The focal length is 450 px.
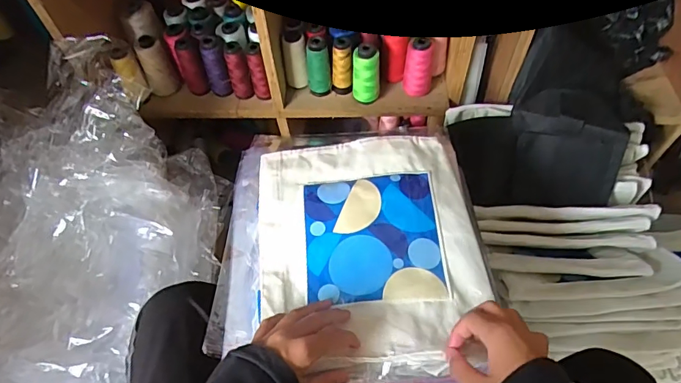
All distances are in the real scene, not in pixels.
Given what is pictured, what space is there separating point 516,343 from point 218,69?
27.70 inches

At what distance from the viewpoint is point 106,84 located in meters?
0.678

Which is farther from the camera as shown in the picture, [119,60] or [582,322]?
[119,60]

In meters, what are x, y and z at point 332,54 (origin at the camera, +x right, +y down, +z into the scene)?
(-0.014, -0.250, 0.827)

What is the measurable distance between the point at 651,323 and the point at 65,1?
1.049 m

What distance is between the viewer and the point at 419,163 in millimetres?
570

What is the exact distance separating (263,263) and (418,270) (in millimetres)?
175

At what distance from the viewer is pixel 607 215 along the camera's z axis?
716 millimetres

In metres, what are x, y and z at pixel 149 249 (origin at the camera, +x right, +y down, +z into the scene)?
(-0.280, 0.086, 0.666)

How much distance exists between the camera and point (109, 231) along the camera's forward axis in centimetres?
71.7

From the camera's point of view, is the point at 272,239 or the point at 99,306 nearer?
the point at 272,239

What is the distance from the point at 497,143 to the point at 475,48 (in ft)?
0.598

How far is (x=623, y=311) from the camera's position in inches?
27.41

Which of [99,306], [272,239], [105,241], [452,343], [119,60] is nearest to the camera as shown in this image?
[452,343]

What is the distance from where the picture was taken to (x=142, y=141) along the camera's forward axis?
2.437 ft

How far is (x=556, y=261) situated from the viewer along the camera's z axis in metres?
0.720

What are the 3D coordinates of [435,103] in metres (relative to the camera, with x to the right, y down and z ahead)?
(0.184, -0.170, 0.877)

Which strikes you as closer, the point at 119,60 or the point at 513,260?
the point at 513,260

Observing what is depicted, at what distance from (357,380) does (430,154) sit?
28.7 cm

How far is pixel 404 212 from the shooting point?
534 millimetres

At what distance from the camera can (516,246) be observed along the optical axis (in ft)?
2.475

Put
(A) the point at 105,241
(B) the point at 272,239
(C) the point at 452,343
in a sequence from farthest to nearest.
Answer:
1. (A) the point at 105,241
2. (B) the point at 272,239
3. (C) the point at 452,343

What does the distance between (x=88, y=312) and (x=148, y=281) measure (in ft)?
0.320
